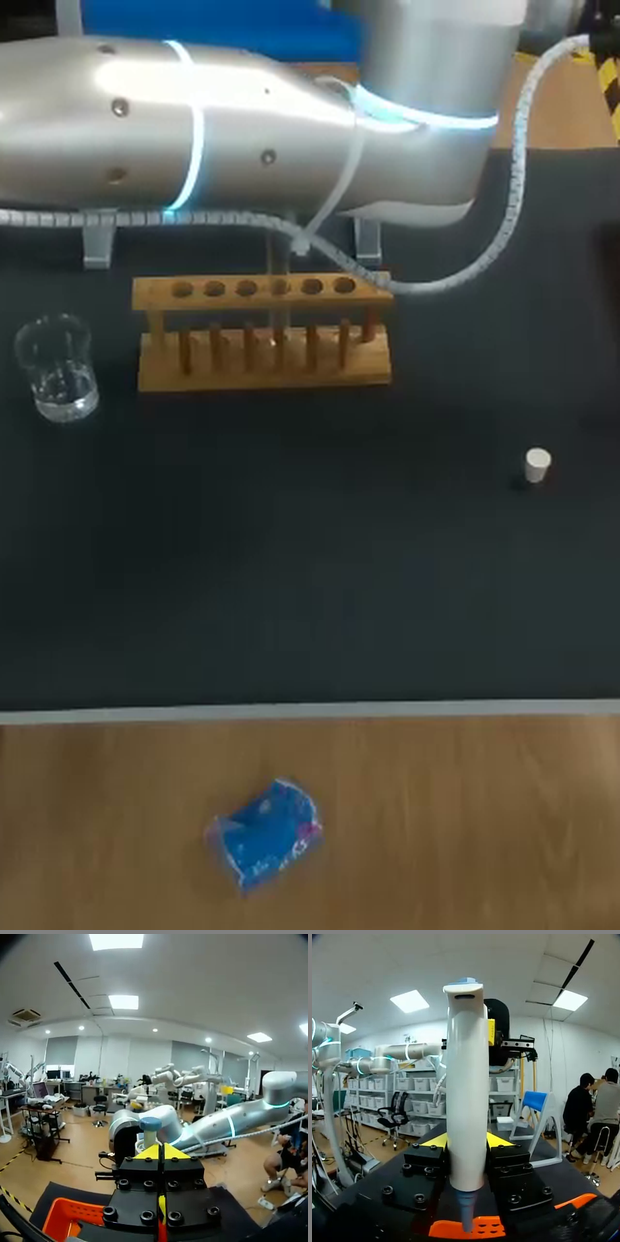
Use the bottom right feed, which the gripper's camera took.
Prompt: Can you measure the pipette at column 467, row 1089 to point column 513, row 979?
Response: approx. 2.23 meters

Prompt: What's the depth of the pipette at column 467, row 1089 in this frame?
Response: approx. 0.10 meters

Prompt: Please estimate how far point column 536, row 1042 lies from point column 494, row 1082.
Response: approx. 1.37 meters

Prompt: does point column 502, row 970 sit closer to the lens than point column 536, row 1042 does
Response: yes

